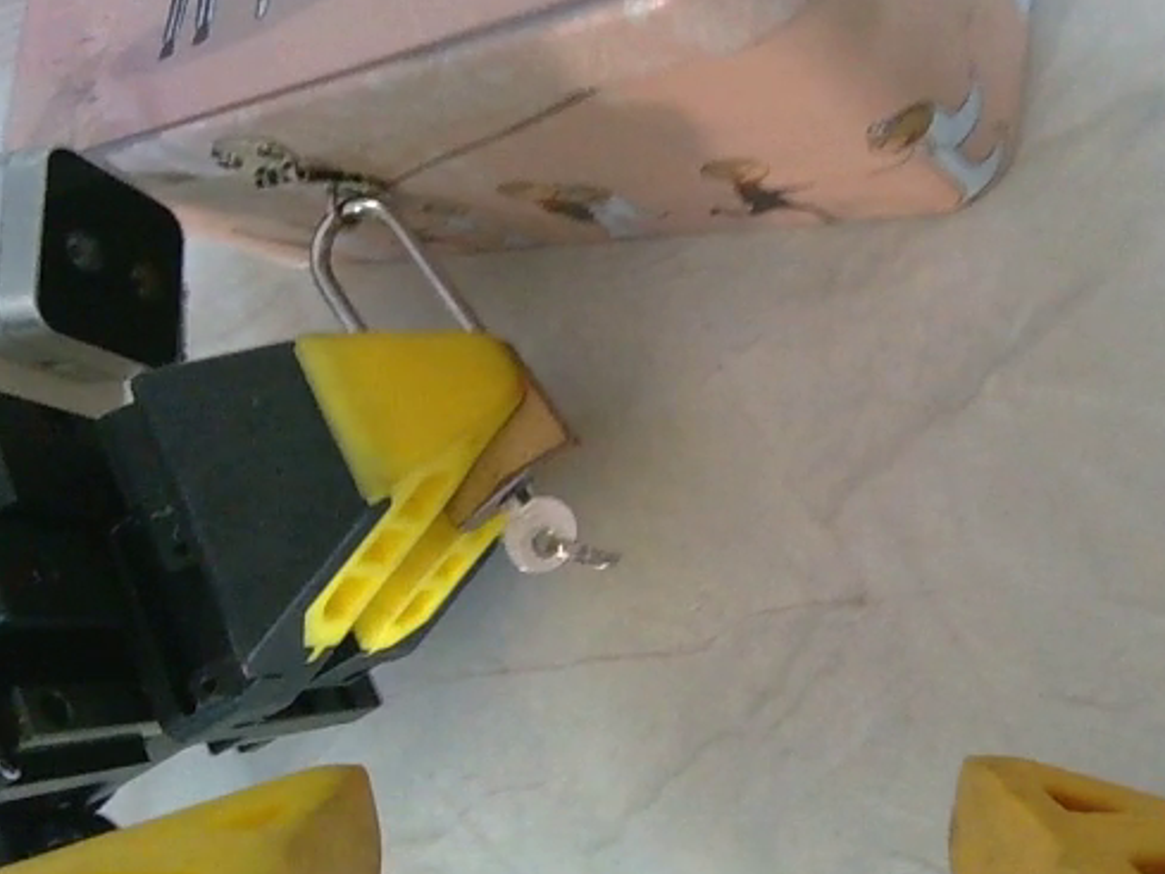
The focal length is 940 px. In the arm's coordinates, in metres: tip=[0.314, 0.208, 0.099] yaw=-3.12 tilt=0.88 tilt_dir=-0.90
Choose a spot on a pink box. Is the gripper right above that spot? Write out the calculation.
Pink box: pixel (553, 63)
Spot straight below the gripper: (958, 744)
Offset right in the picture ≈ -0.019 m
Offset up in the picture ≈ 0.094 m
Picture right, in the arm's axes = (cos(yaw), sin(yaw)) = (cos(-3.12), sin(-3.12)) = (-1.000, -0.022)
Picture up, in the arm's axes = (-sin(yaw), cos(yaw)) = (0.022, -1.000)
Move = offset right * picture right + offset up * picture up = -0.019 * (-1.000, -0.022) + 0.094 * (0.022, -1.000) = (0.021, -0.094) m
Target = tip + move = (0.314, 0.208) + (0.021, -0.094) = (0.335, 0.114) m
Length of the move = sqrt(0.021^2 + (-0.094)^2) = 0.096 m
Lined up (within 0.02 m)? 0.096 >= 0.02, so no
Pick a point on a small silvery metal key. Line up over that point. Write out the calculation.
Small silvery metal key: pixel (544, 541)
Spot straight below the gripper: (958, 744)
Offset right in the picture ≈ -0.077 m
Offset up in the picture ≈ 0.040 m
Picture right, in the arm's axes = (cos(yaw), sin(yaw)) = (cos(-3.12), sin(-3.12)) = (-1.000, -0.022)
Picture up, in the arm's axes = (-sin(yaw), cos(yaw)) = (0.022, -1.000)
Move = offset right * picture right + offset up * picture up = -0.077 * (-1.000, -0.022) + 0.040 * (0.022, -1.000) = (0.078, -0.038) m
Target = tip + move = (0.314, 0.208) + (0.078, -0.038) = (0.392, 0.170) m
Length of the move = sqrt(0.078^2 + (-0.038)^2) = 0.087 m
Lined up before the move (within 0.02 m)? 0.087 >= 0.02, so no
